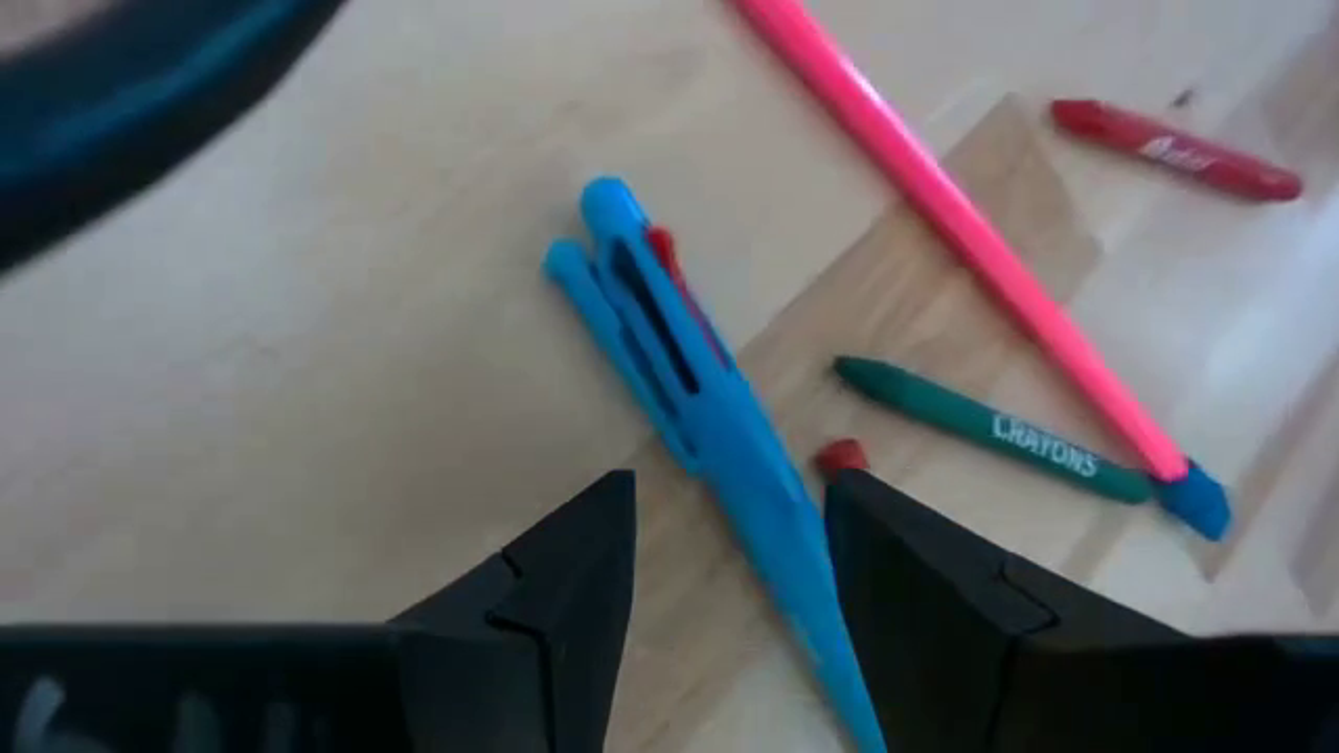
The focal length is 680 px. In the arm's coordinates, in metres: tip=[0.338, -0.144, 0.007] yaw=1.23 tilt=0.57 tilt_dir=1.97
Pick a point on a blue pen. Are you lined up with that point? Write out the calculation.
Blue pen: at (701, 388)
Where the gripper would land: (724, 498)
Offset right in the picture ≈ -0.005 m
Offset up in the picture ≈ 0.018 m
Picture right, in the arm's axes = (cos(yaw), sin(yaw)) = (cos(1.23), sin(1.23)) = (0.334, 0.942)
Picture up, in the arm's axes = (-sin(yaw), cos(yaw)) = (-0.942, 0.334)
Move = offset right * picture right + offset up * picture up = -0.005 * (0.334, 0.942) + 0.018 * (-0.942, 0.334) = (-0.019, 0.001) m
Goal = tip + move = (0.338, -0.144) + (-0.019, 0.001) = (0.319, -0.143) m
Distance to move = sqrt((-0.019)^2 + 0.001^2) = 0.019 m
Lined up (within 0.02 m)? 0.019 < 0.02, so yes
